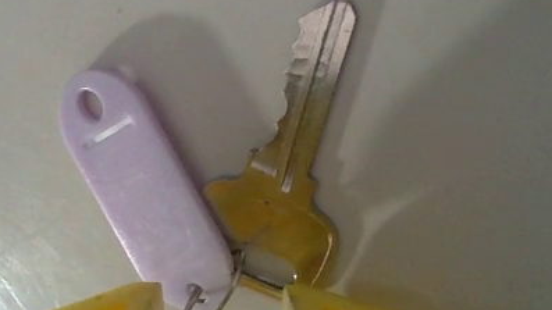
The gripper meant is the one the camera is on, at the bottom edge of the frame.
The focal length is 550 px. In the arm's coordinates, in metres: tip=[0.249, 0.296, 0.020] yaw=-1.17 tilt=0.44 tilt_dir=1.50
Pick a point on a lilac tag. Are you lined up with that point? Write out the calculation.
Lilac tag: at (142, 191)
Spot straight below the gripper: (229, 299)
Error right in the image ≈ -0.016 m
Error up in the image ≈ 0.018 m
Image right, in the arm's axes = (cos(yaw), sin(yaw)) = (cos(-1.17), sin(-1.17)) = (0.390, -0.921)
Image up, in the arm's axes = (-sin(yaw), cos(yaw)) = (0.921, 0.390)
Move = error right × image right + error up × image up = -0.016 × (0.390, -0.921) + 0.018 × (0.921, 0.390) = (0.010, 0.022) m
Target = tip + move = (0.249, 0.296) + (0.010, 0.022) = (0.259, 0.318) m
Length of the move = √(0.010² + 0.022²) = 0.024 m
Lined up (within 0.02 m)? 0.024 ≥ 0.02, so no
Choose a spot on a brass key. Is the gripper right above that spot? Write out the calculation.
Brass key: at (309, 127)
Spot straight below the gripper: (229, 299)
Error right in the image ≈ 0.012 m
Error up in the image ≈ 0.033 m
Image right, in the arm's axes = (cos(yaw), sin(yaw)) = (cos(-1.17), sin(-1.17)) = (0.390, -0.921)
Image up, in the arm's axes = (-sin(yaw), cos(yaw)) = (0.921, 0.390)
Move = error right × image right + error up × image up = 0.012 × (0.390, -0.921) + 0.033 × (0.921, 0.390) = (0.035, 0.002) m
Target = tip + move = (0.249, 0.296) + (0.035, 0.002) = (0.284, 0.298) m
Length of the move = √(0.035² + 0.002²) = 0.035 m
Lined up (within 0.02 m)? 0.035 ≥ 0.02, so no
